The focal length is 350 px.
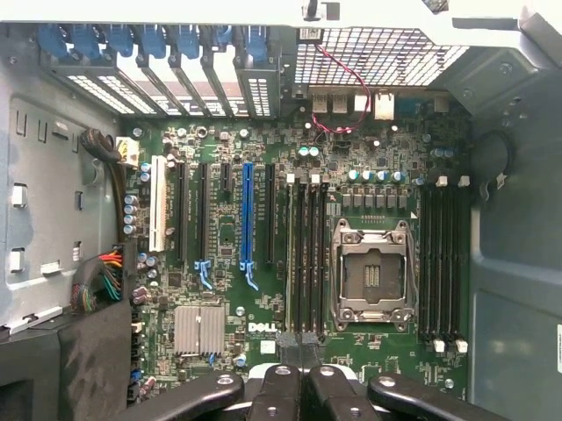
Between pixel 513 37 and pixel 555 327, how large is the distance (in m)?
0.181

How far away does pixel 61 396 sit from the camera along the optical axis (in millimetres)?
206

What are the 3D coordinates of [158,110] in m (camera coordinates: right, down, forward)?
(-0.107, -0.092, 0.302)

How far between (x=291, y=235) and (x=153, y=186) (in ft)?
0.430

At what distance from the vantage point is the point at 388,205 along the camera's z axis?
0.316 m

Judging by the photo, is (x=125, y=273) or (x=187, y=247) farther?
(x=187, y=247)

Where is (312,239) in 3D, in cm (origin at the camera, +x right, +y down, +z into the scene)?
(2.9, 2.3, 31.9)

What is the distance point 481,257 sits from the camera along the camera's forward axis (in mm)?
309

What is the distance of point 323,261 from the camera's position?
319mm

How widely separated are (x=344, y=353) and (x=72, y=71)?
0.311 meters

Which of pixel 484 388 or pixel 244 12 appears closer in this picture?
pixel 244 12

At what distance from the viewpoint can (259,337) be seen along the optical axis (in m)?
0.320

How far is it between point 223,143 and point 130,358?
0.678 feet

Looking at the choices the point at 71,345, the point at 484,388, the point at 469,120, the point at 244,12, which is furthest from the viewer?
the point at 469,120

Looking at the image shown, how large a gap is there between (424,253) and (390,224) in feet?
0.132

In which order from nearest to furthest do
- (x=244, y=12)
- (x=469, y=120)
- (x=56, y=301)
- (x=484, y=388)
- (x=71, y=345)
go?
(x=244, y=12) < (x=71, y=345) < (x=56, y=301) < (x=484, y=388) < (x=469, y=120)

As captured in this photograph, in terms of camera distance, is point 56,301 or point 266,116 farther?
point 266,116

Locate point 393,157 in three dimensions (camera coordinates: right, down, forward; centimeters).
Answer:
(10.6, -5.3, 32.3)

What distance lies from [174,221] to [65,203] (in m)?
0.094

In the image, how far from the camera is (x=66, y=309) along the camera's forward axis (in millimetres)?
244

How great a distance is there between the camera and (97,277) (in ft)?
0.900

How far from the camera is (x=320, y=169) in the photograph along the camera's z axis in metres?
0.322

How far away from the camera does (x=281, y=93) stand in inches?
11.89
